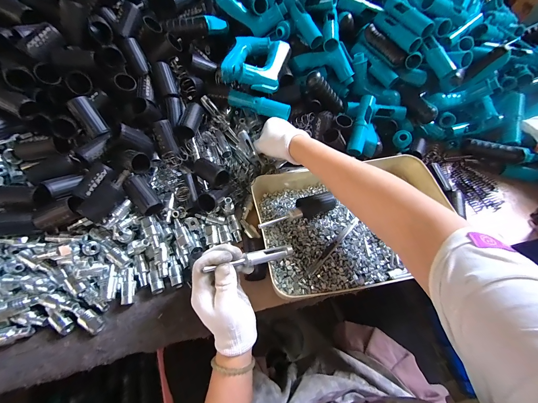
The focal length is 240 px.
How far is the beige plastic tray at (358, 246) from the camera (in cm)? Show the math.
Endpoints: (264, 243), (452, 206)
Physical span ≈ 33.4 cm
Span in pixels = √((452 - 264)² + (243 - 206)²) = 192 px
Distance = focal length · physical span / span in pixels = 240 · 33.4 / 192 = 41.8 cm
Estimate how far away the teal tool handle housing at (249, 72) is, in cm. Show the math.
Endpoints: (224, 58), (281, 72)
Physical span ≈ 11.6 cm
Span in pixels = √((281 - 224)² + (72 - 58)²) = 59 px
Distance = focal length · physical span / span in pixels = 240 · 11.6 / 59 = 47.2 cm
